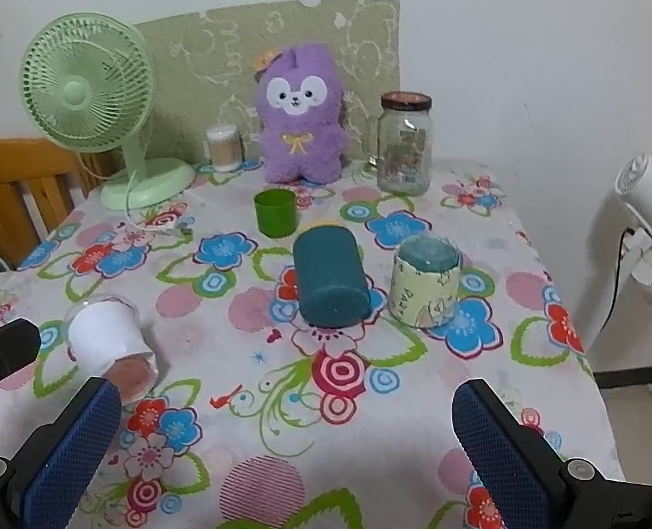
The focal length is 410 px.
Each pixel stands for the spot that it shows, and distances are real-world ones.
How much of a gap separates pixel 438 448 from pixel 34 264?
21.95 inches

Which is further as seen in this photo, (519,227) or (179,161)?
(179,161)

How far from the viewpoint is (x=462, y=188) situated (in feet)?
1.964

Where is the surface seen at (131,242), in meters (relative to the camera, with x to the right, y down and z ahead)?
(-0.263, -0.030, 0.506)

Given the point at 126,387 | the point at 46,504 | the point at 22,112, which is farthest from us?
the point at 22,112

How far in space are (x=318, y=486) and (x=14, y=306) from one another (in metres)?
0.431

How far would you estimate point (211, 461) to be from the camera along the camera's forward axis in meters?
0.263

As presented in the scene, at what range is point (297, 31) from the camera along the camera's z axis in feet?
1.895

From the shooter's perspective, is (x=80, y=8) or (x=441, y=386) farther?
(x=80, y=8)

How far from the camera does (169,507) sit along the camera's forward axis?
22.9cm

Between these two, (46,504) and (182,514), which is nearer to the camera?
(46,504)

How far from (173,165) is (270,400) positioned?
0.508m

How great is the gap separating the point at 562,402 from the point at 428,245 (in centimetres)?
18.4

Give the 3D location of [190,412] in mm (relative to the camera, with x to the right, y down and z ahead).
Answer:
(-107, 119, 296)

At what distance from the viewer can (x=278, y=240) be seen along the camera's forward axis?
496 millimetres

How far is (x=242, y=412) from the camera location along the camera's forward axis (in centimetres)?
29.8

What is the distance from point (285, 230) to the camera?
498mm

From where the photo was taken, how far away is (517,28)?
0.537 metres

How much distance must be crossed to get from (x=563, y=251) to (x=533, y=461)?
846 millimetres

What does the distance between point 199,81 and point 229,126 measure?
10.0cm

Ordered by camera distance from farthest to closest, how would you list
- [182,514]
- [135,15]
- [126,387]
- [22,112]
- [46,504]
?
1. [22,112]
2. [135,15]
3. [126,387]
4. [182,514]
5. [46,504]

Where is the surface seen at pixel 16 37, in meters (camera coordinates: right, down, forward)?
(-0.613, -0.471, 0.547)

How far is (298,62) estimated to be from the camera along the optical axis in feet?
1.887
